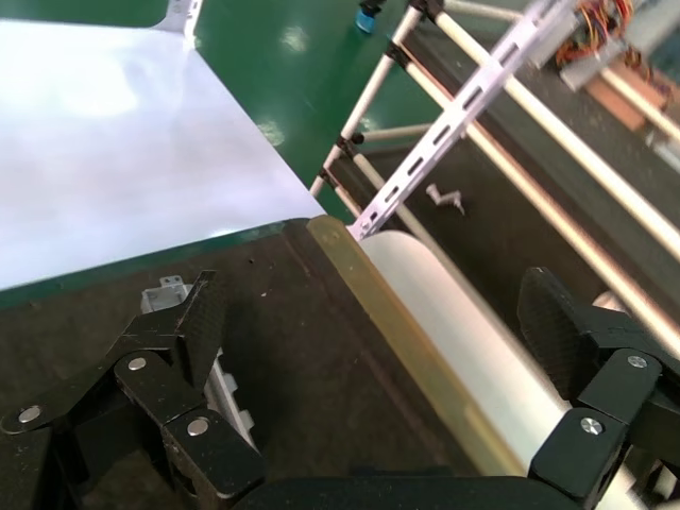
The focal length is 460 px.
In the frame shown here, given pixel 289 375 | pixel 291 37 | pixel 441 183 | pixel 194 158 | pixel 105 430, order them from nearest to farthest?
pixel 105 430, pixel 289 375, pixel 194 158, pixel 441 183, pixel 291 37

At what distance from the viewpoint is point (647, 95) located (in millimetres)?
1246

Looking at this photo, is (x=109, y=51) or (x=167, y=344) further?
(x=109, y=51)

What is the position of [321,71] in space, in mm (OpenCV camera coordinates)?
(-93, -922, 2334)

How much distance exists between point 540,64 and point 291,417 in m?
1.275

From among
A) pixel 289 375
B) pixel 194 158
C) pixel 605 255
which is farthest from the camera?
pixel 605 255

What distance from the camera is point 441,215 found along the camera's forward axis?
1224mm

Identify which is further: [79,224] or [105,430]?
[79,224]

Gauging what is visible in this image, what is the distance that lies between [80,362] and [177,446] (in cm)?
23.2

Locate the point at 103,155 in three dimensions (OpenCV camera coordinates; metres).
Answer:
(-0.256, -0.108, 0.503)

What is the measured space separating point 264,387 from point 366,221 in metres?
0.315

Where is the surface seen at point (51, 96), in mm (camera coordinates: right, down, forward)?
(-318, -175, 510)

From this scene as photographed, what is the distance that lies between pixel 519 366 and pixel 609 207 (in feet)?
1.646

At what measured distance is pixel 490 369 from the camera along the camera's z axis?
1.551ft

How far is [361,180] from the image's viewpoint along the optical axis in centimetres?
118.6

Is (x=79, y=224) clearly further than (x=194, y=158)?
No

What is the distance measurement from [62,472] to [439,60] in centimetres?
99.2

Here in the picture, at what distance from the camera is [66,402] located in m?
0.094

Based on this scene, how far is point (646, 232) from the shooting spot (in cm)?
84.3

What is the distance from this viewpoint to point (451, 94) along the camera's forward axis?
93.0cm

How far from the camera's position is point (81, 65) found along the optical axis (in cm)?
56.5

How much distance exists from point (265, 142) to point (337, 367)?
0.410 metres

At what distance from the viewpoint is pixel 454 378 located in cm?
39.2
